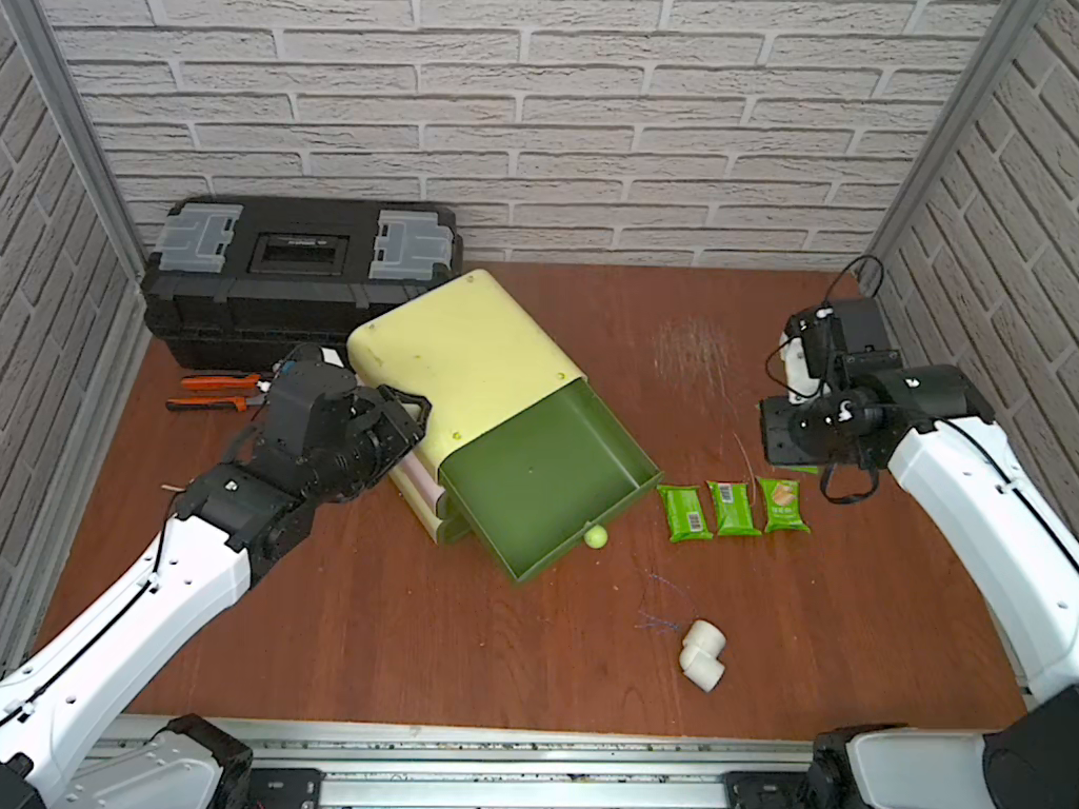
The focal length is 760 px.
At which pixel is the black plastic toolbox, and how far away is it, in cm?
(227, 283), 97.2 cm
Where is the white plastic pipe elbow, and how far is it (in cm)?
(703, 645), 83.6 cm
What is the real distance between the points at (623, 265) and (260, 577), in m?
0.853
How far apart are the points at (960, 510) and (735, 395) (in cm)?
58.6
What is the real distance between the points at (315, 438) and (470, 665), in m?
0.408
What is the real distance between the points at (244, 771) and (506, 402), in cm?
41.7
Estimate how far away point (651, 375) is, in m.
1.111
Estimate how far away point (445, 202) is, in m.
1.167
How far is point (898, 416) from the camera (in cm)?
54.2
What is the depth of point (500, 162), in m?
1.123
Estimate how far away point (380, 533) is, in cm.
95.0
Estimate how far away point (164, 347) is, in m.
1.069
